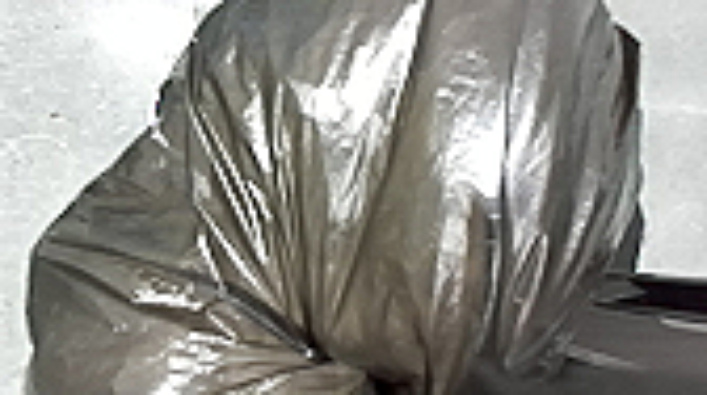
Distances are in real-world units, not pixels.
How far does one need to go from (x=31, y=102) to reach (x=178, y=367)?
0.71 meters

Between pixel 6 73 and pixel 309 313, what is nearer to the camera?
pixel 309 313

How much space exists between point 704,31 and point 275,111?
1.55 meters

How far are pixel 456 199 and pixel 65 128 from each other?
72.4 cm

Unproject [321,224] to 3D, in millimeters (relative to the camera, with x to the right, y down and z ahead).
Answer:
(-11, 9, 130)

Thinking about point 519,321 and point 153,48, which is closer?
point 519,321

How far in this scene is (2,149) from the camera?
23.59 inches

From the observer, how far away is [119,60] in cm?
66.0

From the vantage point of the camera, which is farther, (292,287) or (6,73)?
(6,73)

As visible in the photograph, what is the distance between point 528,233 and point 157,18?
0.77 meters

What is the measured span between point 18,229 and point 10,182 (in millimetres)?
74

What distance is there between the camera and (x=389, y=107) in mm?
129

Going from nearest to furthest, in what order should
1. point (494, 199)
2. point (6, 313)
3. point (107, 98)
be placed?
point (494, 199) → point (6, 313) → point (107, 98)

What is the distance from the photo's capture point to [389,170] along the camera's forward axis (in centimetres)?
12.9

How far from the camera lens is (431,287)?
0.408 feet

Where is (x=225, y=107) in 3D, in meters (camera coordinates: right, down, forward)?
(-0.047, -0.033, 0.139)

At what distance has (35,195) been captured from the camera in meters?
0.61

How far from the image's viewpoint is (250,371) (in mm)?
122

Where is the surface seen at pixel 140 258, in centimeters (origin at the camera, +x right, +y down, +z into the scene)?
(-7.5, 2.2, 13.4)

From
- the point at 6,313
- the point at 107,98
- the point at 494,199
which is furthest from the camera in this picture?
the point at 107,98

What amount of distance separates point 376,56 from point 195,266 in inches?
3.72

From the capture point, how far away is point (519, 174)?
4.96 inches

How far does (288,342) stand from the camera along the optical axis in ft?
0.42
